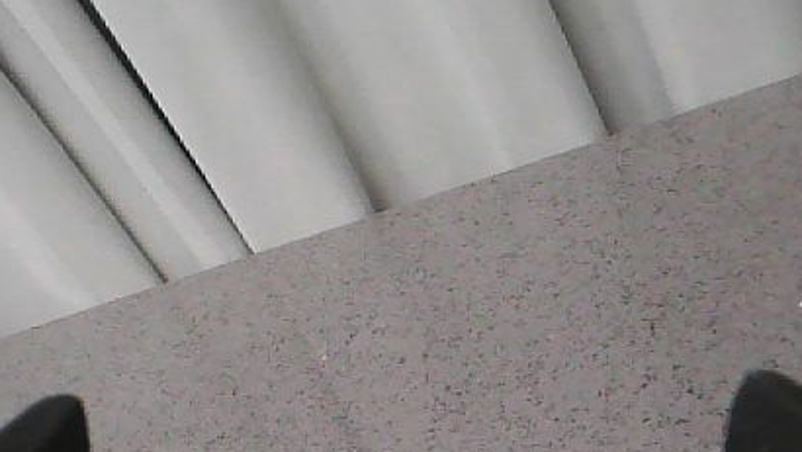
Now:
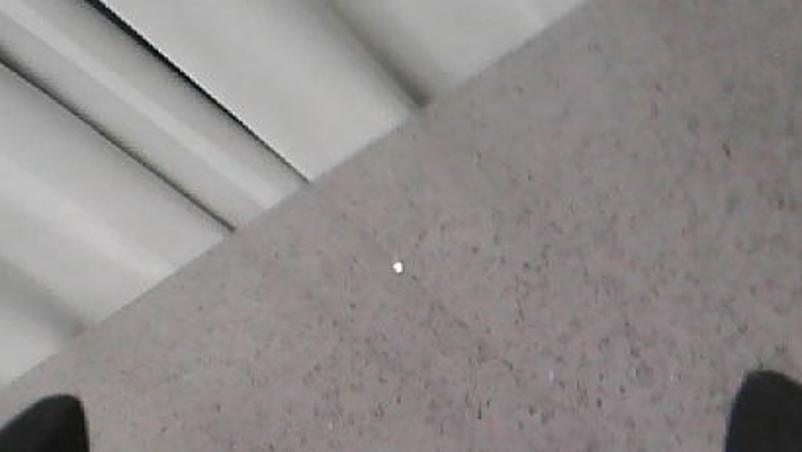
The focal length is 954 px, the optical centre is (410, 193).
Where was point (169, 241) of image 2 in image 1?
[98, 275]
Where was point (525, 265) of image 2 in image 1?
[446, 386]
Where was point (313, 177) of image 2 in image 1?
[259, 250]
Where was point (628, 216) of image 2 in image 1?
[552, 364]
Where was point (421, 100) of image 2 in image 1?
[380, 205]
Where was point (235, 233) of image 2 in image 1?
[167, 284]
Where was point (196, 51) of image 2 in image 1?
[183, 105]
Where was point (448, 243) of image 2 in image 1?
[377, 347]
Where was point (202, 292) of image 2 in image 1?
[119, 333]
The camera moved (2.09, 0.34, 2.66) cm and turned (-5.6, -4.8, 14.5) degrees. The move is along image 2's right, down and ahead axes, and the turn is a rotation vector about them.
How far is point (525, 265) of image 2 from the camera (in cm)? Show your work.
In image 1: (446, 386)
Lens distortion: small
Corrected for the turn = (446, 386) rotated by (5.6, 4.8, -14.5) degrees = (560, 268)
Disparity in x = 560 − 525 = 35 px
Pixels from centre = 560 − 410 = 150 px
Depth = (focal length × move right − pixels from centre × move ahead) / disparity = (954 × 2.09 − 150 × 2.66) / 35 = (1993.86 − 399) / 35 = 1594.86 / 35 = 45.6 cm
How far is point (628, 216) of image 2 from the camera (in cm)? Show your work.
In image 1: (552, 364)
Lens distortion: small
Corrected for the turn = (552, 364) rotated by (5.6, 4.8, -14.5) degrees = (659, 221)
Disparity in x = 659 − 628 = 31 px
Pixels from centre = 659 − 410 = 249 px
Depth = (focal length × move right − pixels from centre × move ahead) / disparity = (954 × 2.09 − 249 × 2.66) / 31 = (1993.86 − 662.34) / 31 = 1331.52 / 31 = 43.0 cm
